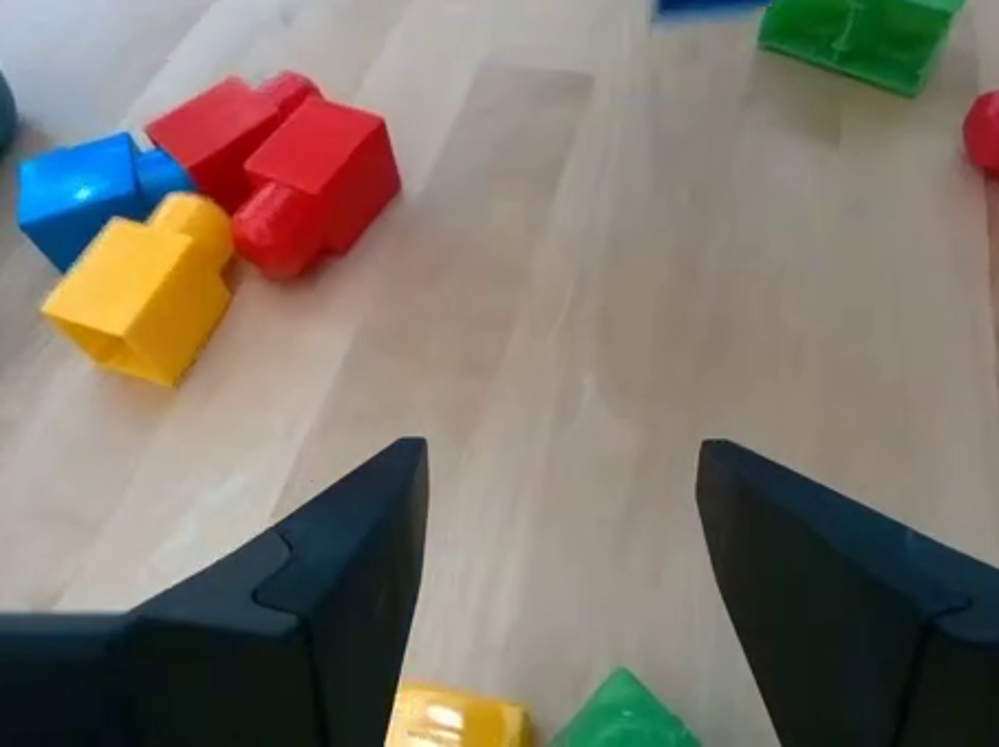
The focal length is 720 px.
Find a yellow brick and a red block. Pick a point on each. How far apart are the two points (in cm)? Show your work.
Yellow brick: at (140, 298), depth: about 20.3 cm
Red block: at (320, 172), depth: about 22.4 cm
Gap across the image: about 6.2 cm
Depth gap = 22.4 - 20.3 = 2.1 cm
Distance = sqrt(gap across the image^2 + depth gap^2) = sqrt(6.2^2 + 2.1^2) = 6.5 cm
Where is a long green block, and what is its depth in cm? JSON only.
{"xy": [858, 18], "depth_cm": 25.6}
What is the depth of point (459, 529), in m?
0.191
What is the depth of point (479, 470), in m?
0.200
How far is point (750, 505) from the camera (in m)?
0.088
